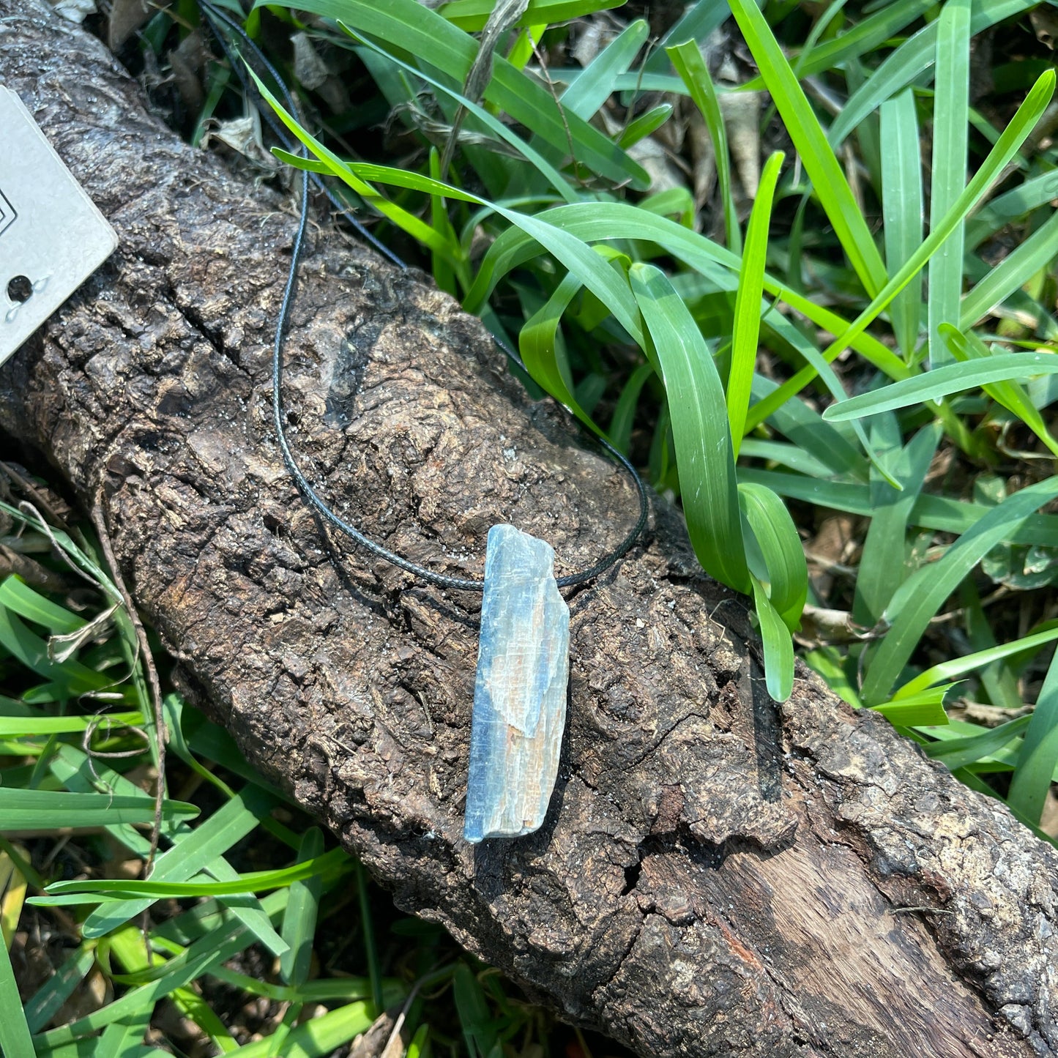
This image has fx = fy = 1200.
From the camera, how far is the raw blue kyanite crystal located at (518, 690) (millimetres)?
171 mm
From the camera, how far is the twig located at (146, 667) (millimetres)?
205 mm
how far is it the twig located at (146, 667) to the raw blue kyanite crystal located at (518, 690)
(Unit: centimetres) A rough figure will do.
7 cm
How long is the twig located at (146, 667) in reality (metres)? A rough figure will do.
0.06 m
